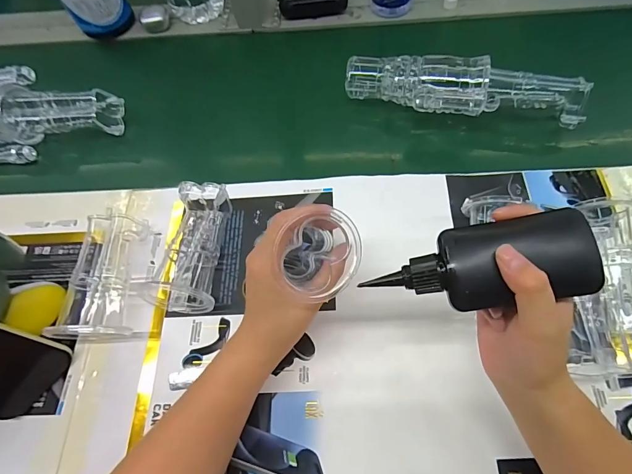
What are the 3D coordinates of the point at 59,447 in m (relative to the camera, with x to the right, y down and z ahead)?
(-0.238, 0.197, 0.353)

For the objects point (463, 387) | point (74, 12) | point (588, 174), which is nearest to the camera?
point (463, 387)

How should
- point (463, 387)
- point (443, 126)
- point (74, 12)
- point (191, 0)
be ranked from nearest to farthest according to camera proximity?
point (463, 387) → point (443, 126) → point (74, 12) → point (191, 0)

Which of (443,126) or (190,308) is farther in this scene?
(443,126)

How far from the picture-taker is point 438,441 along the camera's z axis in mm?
306

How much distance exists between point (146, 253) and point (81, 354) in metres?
0.118

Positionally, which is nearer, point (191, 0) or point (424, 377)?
point (424, 377)

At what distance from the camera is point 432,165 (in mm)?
534

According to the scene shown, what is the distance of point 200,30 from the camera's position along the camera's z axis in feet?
1.951

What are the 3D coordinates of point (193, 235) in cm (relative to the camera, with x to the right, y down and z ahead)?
(-13.4, -0.2, 40.2)

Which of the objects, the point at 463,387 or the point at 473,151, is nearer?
the point at 463,387

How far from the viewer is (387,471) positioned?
308 mm

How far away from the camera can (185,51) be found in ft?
2.323

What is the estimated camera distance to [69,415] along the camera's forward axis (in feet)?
1.185

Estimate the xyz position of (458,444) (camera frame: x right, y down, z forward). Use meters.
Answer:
(0.125, 0.182, 0.303)

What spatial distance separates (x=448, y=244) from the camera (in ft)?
0.752

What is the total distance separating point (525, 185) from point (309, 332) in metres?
0.306

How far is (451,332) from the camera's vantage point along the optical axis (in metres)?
0.331

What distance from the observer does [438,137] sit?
0.503m

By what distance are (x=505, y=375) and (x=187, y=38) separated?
2.484 ft

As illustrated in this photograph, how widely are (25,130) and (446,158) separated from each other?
60.9 cm

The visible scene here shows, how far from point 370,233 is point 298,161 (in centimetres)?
57.7

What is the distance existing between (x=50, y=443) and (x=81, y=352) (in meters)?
0.082
